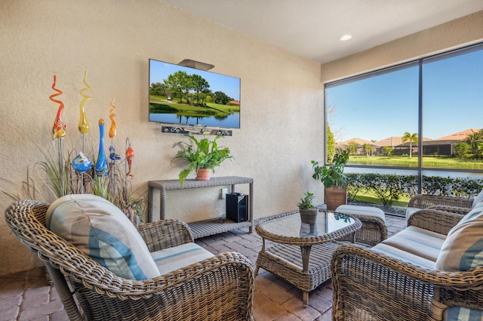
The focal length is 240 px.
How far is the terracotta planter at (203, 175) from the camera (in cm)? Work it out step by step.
Endpoints: (196, 174), (210, 174)
Actual span ≈ 17.9 cm
Span in pixels = 210 − 196 = 14 px
Distance from the camera = focal length × actual span / span in pixels = 240 × 17.9 / 14 = 306.9 cm
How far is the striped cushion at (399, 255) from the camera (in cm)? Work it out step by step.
Endpoints: (373, 246), (435, 268)
Actual span ≈ 40.5 cm
Span in pixels = √((435 − 373)² + (268 − 246)²) = 66 px
Distance from the camera = focal length × actual span / span in pixels = 240 × 40.5 / 66 = 147.3 cm
